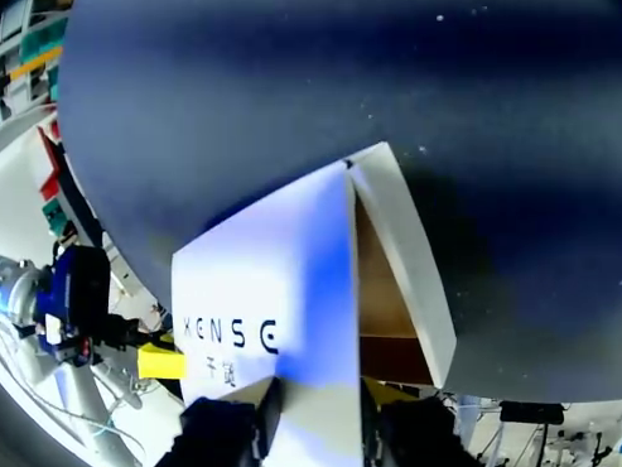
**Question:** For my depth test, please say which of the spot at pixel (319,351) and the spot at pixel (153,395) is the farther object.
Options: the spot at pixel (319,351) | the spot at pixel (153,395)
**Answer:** the spot at pixel (153,395)

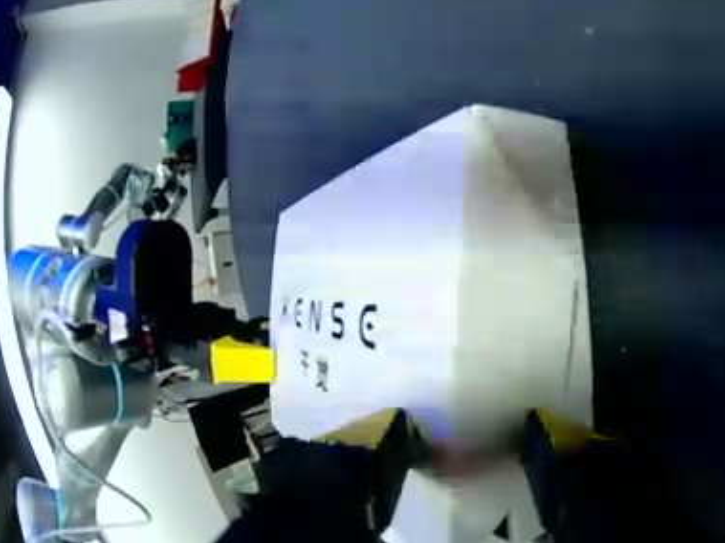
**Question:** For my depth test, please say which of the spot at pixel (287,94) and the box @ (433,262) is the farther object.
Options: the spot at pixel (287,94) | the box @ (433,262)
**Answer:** the spot at pixel (287,94)

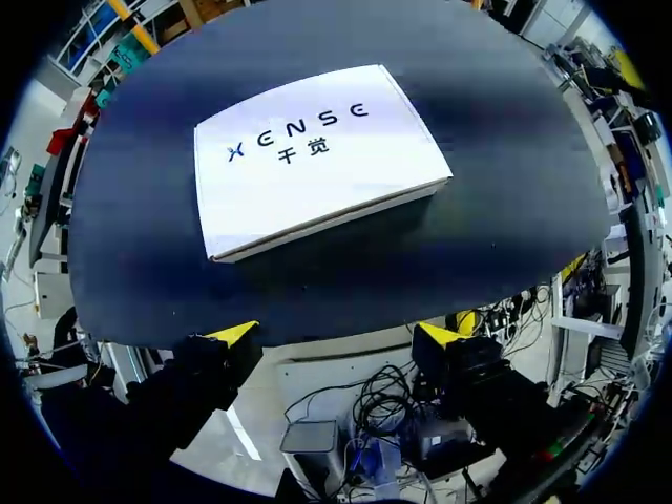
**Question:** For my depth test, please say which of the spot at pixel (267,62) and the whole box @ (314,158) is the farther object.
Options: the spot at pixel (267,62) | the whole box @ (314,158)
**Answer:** the spot at pixel (267,62)

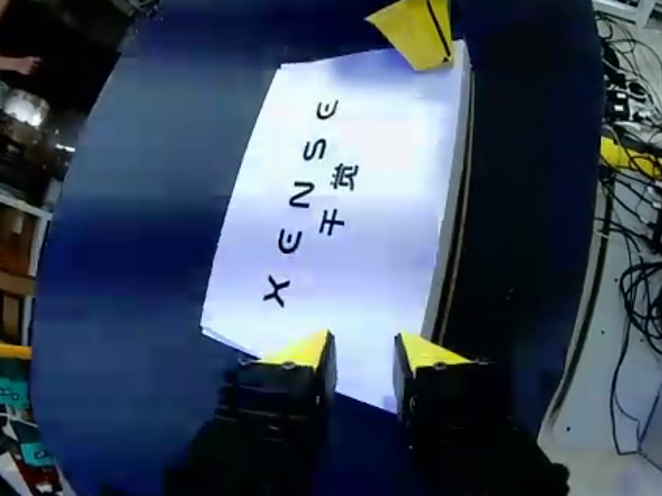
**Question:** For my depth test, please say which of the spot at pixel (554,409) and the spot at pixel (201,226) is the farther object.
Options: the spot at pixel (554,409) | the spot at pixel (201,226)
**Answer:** the spot at pixel (554,409)

